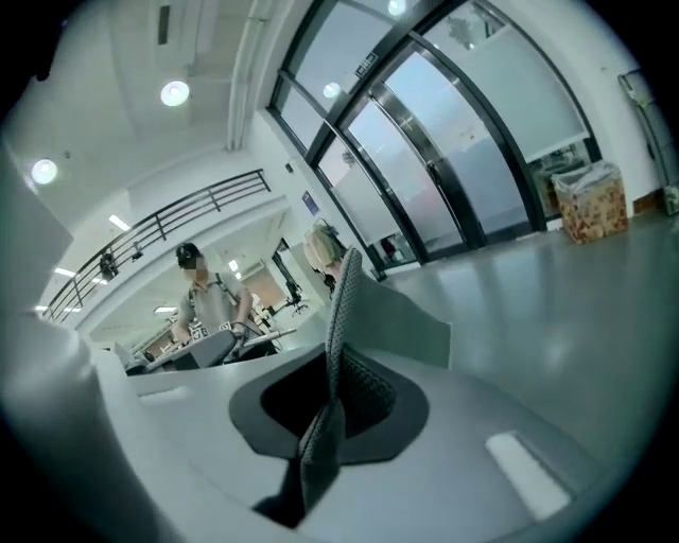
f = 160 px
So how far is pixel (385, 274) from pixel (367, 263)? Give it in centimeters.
about 37.7 centimeters
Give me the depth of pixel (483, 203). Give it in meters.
about 1.279 meters
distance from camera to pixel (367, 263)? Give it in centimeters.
about 278.1 centimeters
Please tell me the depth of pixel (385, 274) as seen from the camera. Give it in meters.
about 2.773 meters
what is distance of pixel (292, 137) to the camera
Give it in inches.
about 98.7 inches
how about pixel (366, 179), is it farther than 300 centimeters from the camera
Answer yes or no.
no
